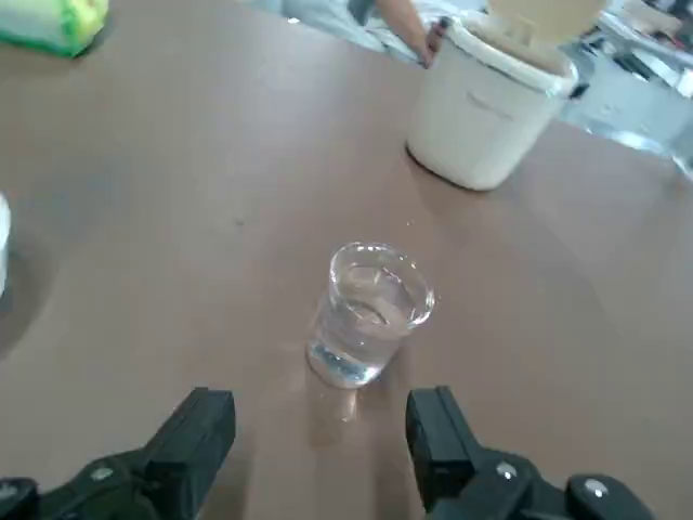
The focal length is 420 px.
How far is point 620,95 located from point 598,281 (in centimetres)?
237.0

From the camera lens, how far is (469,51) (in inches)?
14.44

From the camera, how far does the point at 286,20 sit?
0.639 meters

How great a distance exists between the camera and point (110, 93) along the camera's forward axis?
0.377 meters

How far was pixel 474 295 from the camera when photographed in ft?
1.131

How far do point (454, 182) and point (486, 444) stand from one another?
28.1cm

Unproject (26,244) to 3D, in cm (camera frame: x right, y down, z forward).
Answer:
(-19.5, -1.2, 25.0)

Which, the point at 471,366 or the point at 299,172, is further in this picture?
the point at 299,172

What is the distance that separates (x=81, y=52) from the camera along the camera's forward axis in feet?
1.338

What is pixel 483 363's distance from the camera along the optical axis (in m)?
0.298

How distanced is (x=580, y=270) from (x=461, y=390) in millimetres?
228

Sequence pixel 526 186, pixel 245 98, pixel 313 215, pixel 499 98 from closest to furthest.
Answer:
1. pixel 313 215
2. pixel 499 98
3. pixel 245 98
4. pixel 526 186

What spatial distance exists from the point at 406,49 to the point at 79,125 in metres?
1.020

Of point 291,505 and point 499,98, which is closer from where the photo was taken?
point 291,505

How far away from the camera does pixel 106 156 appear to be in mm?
321

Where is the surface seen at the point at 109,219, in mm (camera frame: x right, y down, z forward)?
(-163, -31, 282)

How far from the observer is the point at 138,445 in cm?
19.7

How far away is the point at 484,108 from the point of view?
1.270ft

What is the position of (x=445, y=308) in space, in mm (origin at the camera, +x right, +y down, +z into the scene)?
(74, 34, 324)

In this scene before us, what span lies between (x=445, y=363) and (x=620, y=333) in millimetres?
195

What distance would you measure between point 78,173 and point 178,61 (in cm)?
21.8

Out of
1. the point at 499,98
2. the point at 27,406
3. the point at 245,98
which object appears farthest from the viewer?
the point at 245,98

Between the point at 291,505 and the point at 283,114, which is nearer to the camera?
the point at 291,505
